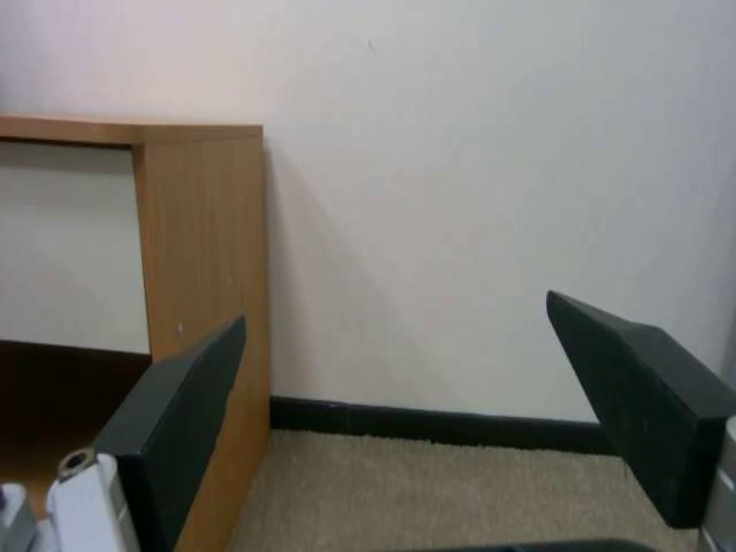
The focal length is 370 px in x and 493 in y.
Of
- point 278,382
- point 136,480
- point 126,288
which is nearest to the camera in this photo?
point 136,480

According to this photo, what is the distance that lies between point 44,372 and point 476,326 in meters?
0.774

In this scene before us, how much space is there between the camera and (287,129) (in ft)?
2.089

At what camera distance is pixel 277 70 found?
0.616m

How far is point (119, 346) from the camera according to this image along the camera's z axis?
1.217 ft

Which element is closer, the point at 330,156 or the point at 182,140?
the point at 182,140

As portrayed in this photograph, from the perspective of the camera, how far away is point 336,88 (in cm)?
61.8

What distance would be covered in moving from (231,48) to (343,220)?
28.0 centimetres

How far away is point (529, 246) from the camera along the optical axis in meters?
0.659

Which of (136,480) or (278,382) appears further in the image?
(278,382)

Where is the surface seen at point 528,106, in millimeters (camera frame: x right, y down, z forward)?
(260, -210, 606)

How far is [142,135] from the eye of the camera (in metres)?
0.321

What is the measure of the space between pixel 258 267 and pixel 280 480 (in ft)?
0.953

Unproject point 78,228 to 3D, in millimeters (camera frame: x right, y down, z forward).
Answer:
(-269, -35, 344)

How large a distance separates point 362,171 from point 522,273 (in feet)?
1.039

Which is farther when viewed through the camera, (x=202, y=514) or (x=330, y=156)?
(x=330, y=156)

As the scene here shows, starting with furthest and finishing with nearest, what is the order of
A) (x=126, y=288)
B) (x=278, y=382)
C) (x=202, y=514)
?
1. (x=278, y=382)
2. (x=202, y=514)
3. (x=126, y=288)

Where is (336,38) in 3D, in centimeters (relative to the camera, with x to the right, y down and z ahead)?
(-5.1, -28.9, 60.1)

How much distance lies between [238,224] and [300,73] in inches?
8.71

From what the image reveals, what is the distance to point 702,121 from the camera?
23.39 inches

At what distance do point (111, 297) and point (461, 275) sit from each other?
0.525 meters

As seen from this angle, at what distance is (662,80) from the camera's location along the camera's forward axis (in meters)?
0.585

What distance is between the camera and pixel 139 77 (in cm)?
63.0
